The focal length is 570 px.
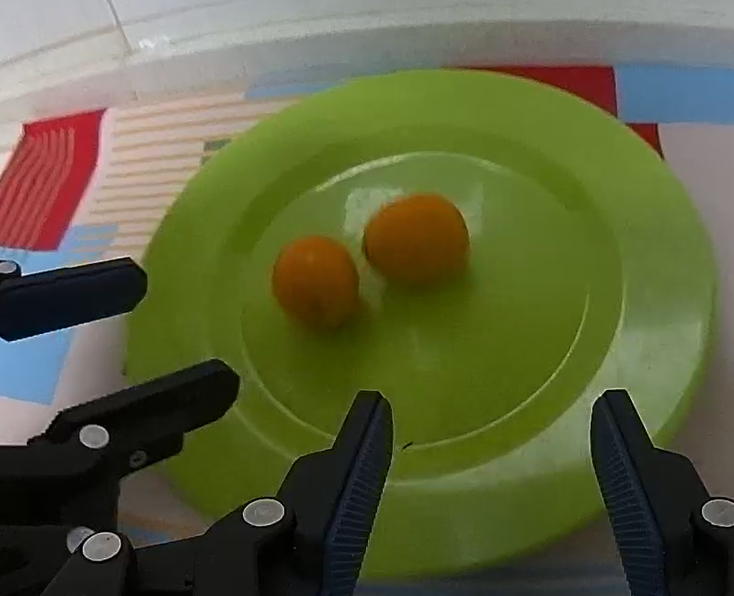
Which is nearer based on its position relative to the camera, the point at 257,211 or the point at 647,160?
the point at 647,160

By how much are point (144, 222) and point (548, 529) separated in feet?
0.757

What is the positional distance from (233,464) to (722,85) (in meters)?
0.272

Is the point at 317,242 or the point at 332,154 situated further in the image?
the point at 332,154

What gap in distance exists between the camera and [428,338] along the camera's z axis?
0.646 feet

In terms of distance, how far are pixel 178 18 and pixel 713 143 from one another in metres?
0.290

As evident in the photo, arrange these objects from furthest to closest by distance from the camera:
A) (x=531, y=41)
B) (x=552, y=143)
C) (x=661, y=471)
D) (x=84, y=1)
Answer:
(x=84, y=1) → (x=531, y=41) → (x=552, y=143) → (x=661, y=471)

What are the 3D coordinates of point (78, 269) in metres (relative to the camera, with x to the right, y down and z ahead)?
(-0.090, -0.007, 0.160)

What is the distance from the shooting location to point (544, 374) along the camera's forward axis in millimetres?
177

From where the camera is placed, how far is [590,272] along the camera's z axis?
0.191 meters

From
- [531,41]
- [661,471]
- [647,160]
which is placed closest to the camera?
[661,471]

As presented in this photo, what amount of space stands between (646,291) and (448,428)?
8.1 centimetres

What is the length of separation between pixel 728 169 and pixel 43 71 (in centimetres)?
40.8

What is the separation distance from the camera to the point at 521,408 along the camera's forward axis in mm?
172

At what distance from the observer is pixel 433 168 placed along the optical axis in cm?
23.8

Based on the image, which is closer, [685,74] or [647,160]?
[647,160]

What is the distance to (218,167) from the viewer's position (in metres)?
0.249

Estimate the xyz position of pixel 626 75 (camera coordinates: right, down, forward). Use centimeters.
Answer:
(12.2, -10.7, 23.6)

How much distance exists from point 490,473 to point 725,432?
0.080 m

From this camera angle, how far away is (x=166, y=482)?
0.633ft

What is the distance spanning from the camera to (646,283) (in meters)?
0.176

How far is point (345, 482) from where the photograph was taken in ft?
0.303

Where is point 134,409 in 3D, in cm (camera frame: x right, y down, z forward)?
(-5.6, 2.6, 12.5)
